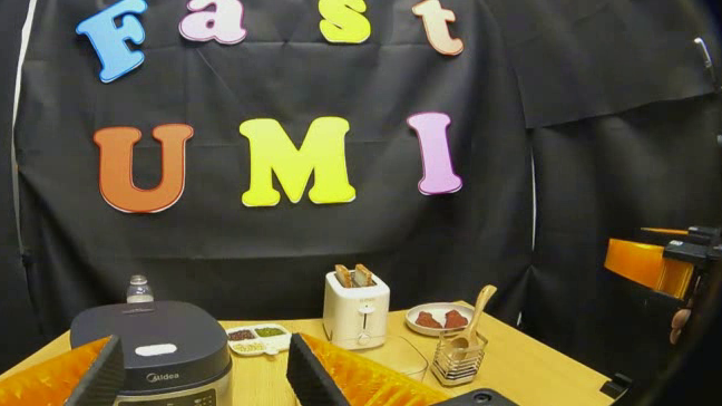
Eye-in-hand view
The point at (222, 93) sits 1012 mm from the camera.
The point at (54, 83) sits 785 mm from the camera.
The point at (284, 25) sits 1071 mm from the camera.
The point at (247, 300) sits 1011 mm from the camera.
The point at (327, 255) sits 1085 mm from the camera.
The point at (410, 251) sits 1182 mm from the camera.
